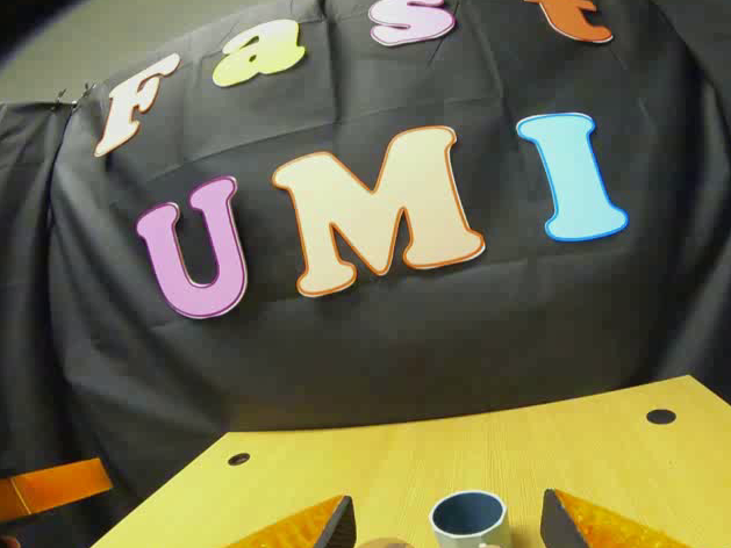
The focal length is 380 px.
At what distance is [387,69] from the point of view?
2.274ft

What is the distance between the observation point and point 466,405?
0.687 meters

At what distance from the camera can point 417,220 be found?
0.689m

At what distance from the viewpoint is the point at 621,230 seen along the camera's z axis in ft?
1.912

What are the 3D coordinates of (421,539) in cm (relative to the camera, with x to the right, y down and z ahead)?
(5.0, 35.4, 33.5)

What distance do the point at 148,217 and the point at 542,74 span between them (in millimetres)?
915

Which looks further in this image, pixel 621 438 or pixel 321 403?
pixel 321 403

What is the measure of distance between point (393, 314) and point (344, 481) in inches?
14.10

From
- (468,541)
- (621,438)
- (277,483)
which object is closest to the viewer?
(468,541)

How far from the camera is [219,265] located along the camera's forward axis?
0.743 meters

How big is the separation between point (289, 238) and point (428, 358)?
0.383 meters

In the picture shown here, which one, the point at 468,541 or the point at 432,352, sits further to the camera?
the point at 432,352

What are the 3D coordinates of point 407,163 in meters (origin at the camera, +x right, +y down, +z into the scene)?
(0.070, -0.243, 0.688)

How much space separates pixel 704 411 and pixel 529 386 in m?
0.353

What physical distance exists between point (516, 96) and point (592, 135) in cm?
17.3

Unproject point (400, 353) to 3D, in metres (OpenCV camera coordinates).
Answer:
(0.066, 0.175, 0.712)

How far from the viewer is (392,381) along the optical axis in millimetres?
720

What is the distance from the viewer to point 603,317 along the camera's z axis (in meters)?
0.600

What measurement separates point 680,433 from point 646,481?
0.131 meters

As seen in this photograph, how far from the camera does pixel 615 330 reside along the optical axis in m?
0.595

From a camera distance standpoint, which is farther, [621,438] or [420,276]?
[420,276]

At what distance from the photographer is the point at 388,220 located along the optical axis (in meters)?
0.700

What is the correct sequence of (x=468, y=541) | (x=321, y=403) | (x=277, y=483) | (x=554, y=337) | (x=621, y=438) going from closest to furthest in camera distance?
(x=468, y=541)
(x=621, y=438)
(x=277, y=483)
(x=554, y=337)
(x=321, y=403)
